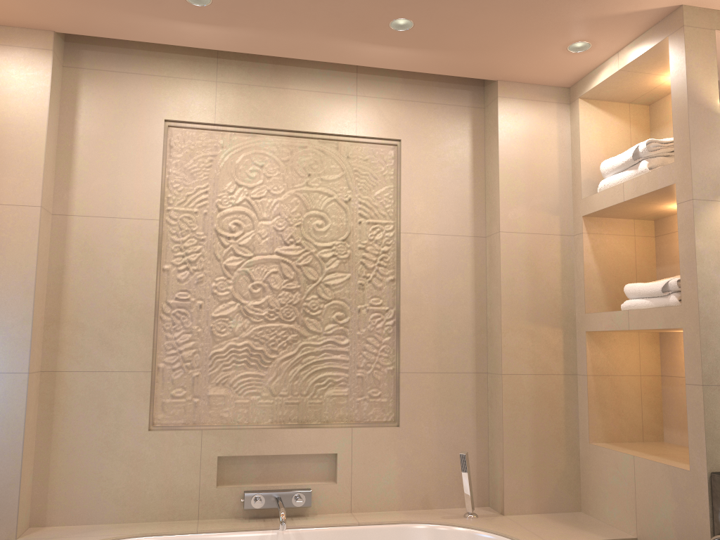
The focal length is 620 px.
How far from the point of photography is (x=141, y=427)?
100 inches

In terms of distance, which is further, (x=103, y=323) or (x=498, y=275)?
(x=498, y=275)

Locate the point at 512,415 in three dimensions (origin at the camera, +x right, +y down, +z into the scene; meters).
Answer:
(0.67, 0.64, 2.74)

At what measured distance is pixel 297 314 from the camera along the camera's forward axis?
2.77 meters

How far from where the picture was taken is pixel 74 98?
2643mm

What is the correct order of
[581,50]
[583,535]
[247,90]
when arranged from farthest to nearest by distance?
[247,90] > [581,50] > [583,535]

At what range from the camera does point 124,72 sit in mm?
2701

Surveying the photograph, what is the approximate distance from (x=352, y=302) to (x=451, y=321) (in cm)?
47

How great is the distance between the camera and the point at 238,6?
2.31m

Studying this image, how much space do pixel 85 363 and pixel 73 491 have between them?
19.8 inches

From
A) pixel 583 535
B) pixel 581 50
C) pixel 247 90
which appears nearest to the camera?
pixel 583 535

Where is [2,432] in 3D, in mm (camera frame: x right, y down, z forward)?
(-1322, 602, 2306)

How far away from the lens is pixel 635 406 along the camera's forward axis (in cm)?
279

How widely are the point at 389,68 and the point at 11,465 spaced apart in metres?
2.22

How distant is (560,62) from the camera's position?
2734mm

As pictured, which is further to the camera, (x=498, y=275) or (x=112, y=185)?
(x=498, y=275)

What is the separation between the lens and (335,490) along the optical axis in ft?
8.83

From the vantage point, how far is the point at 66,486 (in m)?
2.47

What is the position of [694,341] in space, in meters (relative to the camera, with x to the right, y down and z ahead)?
(1.15, 0.24, 2.14)

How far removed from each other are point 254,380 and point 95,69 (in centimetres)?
150

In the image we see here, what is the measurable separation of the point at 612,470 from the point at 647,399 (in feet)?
1.42

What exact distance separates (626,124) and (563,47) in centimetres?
60
